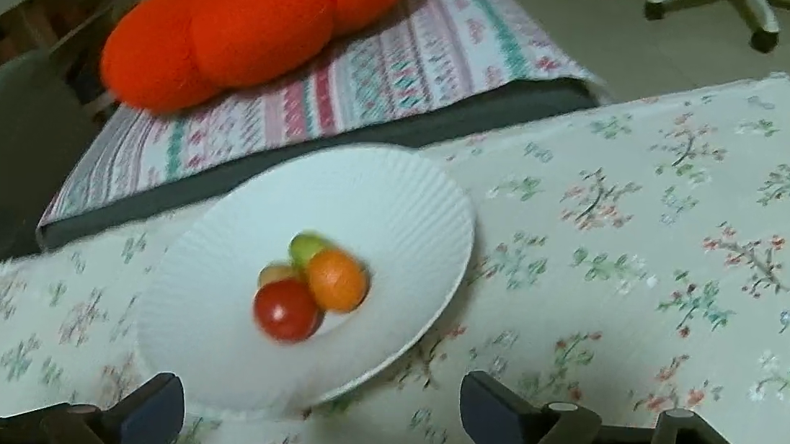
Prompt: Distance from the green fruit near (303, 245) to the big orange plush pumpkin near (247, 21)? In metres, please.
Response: 0.202

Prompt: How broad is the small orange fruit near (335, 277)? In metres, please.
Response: 0.032

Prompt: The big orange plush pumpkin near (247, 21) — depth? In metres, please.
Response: 0.404

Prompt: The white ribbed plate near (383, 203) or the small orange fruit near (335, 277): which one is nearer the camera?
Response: small orange fruit

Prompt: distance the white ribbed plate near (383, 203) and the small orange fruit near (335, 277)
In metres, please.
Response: 0.072

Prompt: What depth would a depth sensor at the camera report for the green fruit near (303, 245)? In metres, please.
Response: 0.334

